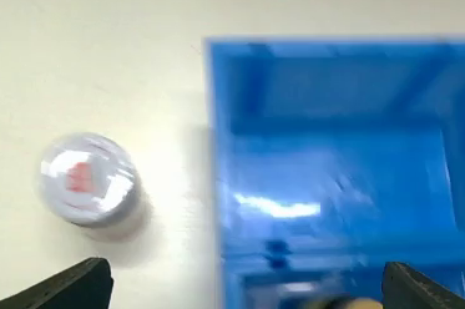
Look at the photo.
In the left-right direction, the plastic divided bin at 354,165 is displaced from the claw by 3.5in right.
The lateral correction needed for the pale lid at 89,177 is to the left.
The along-axis distance from the fingertips to the pale lid at 89,177 works out to 5.7in.
